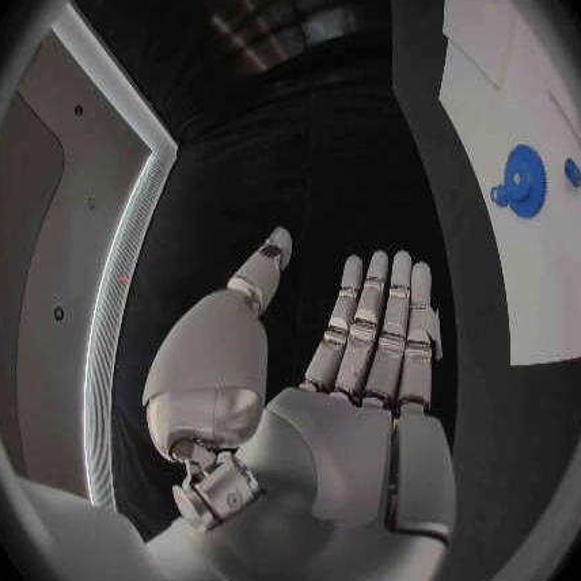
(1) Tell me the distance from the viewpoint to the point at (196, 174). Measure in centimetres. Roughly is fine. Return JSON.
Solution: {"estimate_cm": 111}
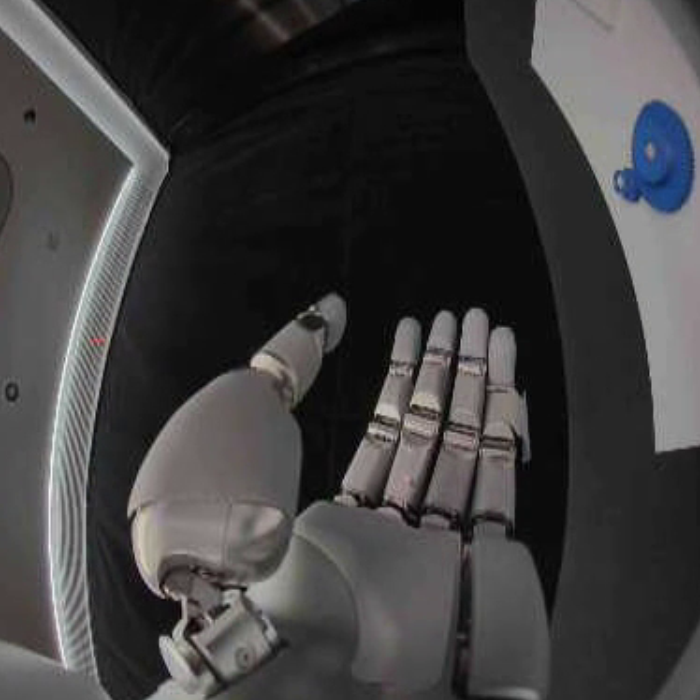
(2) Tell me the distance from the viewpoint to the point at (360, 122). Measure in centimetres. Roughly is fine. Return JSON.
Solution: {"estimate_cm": 83}
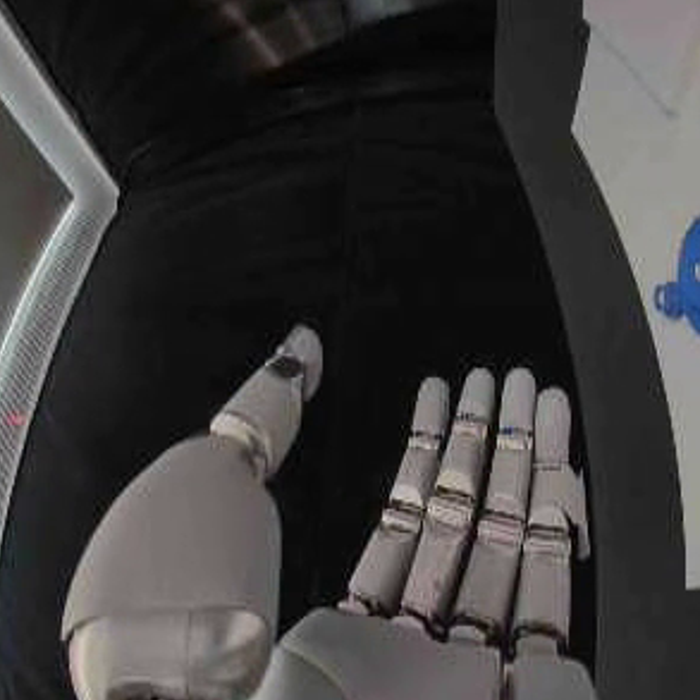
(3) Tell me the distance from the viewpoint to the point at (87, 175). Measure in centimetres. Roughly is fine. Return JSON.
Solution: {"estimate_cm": 126}
